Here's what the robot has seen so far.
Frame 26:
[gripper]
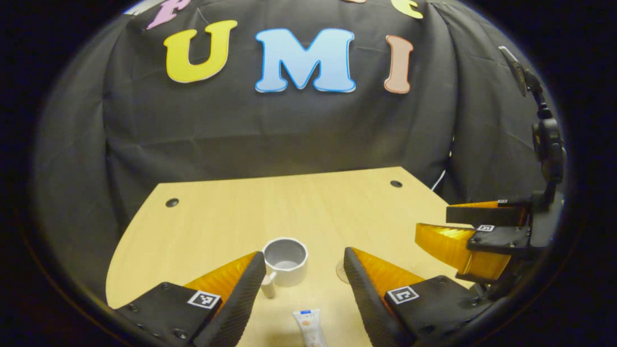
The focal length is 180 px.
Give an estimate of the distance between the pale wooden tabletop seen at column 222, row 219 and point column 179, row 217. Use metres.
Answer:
0.156 m
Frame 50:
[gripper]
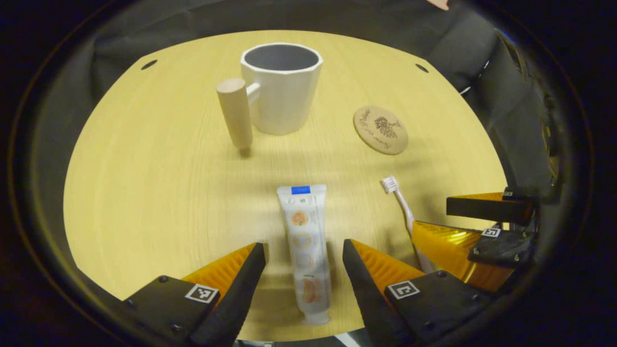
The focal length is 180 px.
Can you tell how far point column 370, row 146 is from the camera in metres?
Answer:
0.230 m
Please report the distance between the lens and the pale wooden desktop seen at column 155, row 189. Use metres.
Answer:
0.155 m
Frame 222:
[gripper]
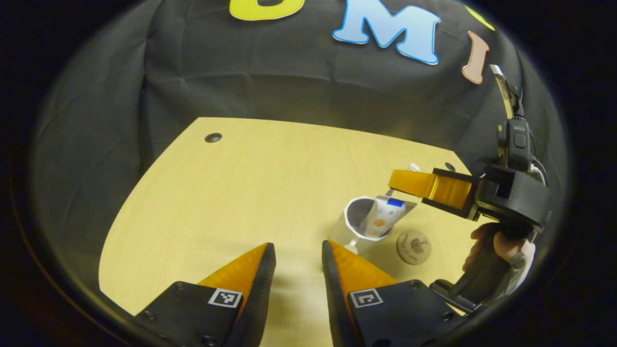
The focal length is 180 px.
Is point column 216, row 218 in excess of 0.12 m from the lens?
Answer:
yes
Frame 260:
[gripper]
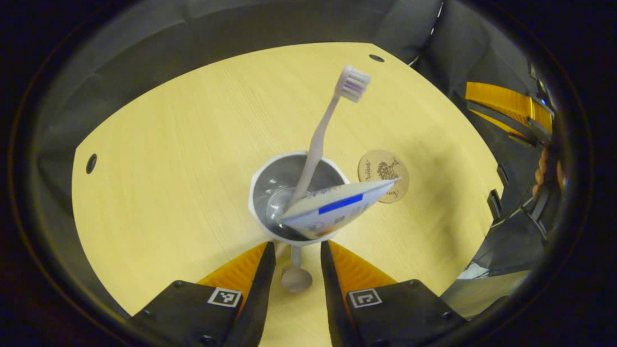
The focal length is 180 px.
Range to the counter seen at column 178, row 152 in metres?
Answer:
0.239 m
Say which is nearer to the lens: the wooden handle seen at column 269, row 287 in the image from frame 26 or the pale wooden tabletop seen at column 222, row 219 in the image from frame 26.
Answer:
the wooden handle
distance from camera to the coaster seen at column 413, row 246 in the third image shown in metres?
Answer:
0.289 m
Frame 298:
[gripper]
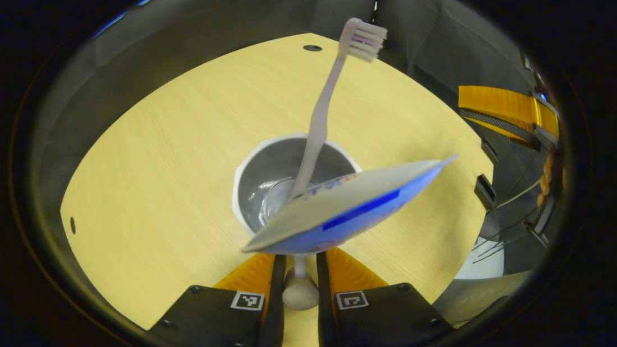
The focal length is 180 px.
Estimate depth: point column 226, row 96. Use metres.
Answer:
0.297 m
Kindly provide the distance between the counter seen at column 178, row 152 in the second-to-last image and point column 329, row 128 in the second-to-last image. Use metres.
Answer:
0.266 m
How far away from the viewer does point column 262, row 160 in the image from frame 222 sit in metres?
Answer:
0.441 m
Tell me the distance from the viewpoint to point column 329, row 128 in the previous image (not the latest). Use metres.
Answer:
0.295 m
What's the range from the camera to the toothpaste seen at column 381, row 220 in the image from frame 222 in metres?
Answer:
0.198 m
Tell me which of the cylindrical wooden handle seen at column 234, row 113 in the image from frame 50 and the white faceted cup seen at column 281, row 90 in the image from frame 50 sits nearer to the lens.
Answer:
the cylindrical wooden handle
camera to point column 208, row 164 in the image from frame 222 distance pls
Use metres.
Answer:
0.401 m
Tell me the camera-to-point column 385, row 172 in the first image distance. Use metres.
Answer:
0.810 m
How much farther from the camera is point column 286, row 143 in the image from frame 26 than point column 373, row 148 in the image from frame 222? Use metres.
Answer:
0.143 m
